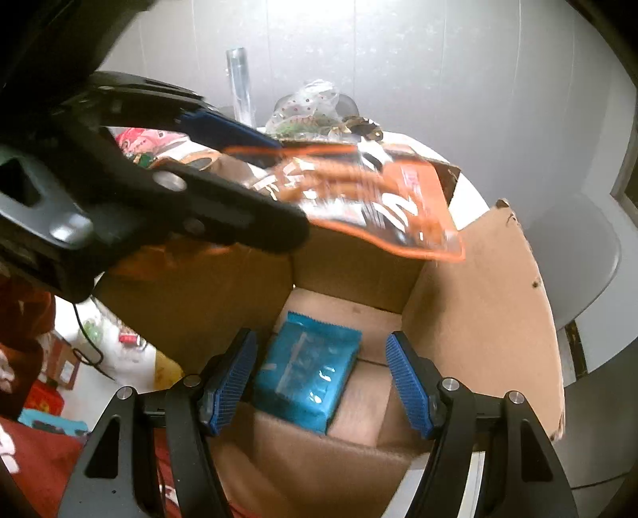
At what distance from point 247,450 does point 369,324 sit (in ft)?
0.611

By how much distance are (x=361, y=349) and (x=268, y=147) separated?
20.4 cm

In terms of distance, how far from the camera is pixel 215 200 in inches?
2.51

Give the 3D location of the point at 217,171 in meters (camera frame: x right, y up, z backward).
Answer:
(-0.072, 0.072, -0.155)

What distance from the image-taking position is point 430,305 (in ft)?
0.562

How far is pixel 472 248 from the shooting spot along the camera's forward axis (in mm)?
143

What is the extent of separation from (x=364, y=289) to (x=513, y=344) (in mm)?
173

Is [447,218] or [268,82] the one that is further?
[268,82]

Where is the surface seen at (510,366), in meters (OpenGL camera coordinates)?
(0.089, -0.044, -0.081)

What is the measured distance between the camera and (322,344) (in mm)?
208

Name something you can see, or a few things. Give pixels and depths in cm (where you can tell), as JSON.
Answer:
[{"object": "blue snack pack", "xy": [307, 371], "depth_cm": 19.3}, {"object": "clear tube", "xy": [238, 86]}, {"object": "open cardboard box", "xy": [479, 303], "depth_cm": 12.0}]

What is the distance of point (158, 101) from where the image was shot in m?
0.077

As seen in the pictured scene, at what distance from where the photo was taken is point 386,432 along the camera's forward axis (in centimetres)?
16.9

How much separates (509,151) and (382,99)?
29.59 inches

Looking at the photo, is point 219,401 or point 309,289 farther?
point 309,289

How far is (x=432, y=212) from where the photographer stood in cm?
11.5

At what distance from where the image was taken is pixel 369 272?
0.758 ft

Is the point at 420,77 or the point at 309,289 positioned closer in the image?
the point at 309,289
